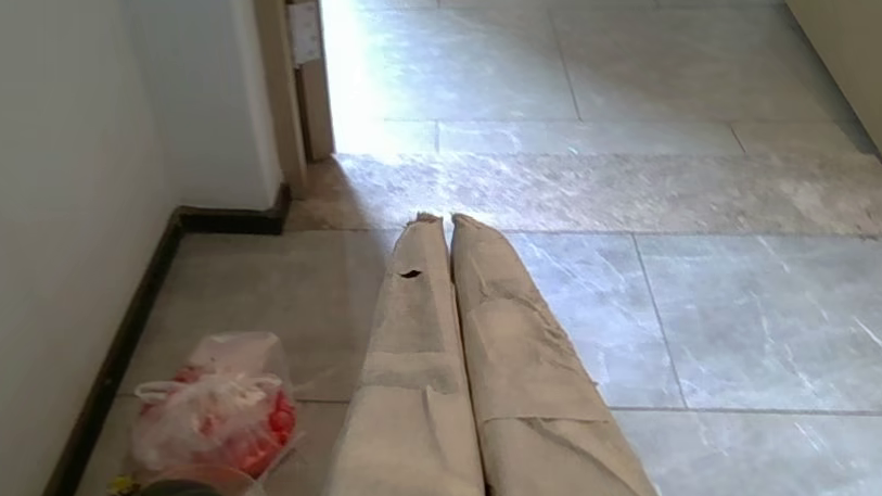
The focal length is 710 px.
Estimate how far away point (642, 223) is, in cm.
120.8
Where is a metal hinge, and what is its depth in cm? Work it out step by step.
Pixel: (304, 22)
Opposite edges: (301, 2), (309, 61)
Apparent span = √((309 - 301)² + (61 - 2)²) = 60 px
Physical span ≈ 9.7 cm
Distance = focal length · physical span / apparent span = 710 · 9.7 / 60 = 114.8 cm
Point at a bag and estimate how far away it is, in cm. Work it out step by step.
Pixel: (217, 418)
Opposite edges: (140, 399), (294, 407)
Apparent span = √((294 - 140)² + (407 - 399)²) = 154 px
Physical span ≈ 18.3 cm
Distance = focal length · physical span / apparent span = 710 · 18.3 / 154 = 84.4 cm
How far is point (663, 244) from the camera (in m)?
1.167
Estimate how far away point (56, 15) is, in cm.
81.1
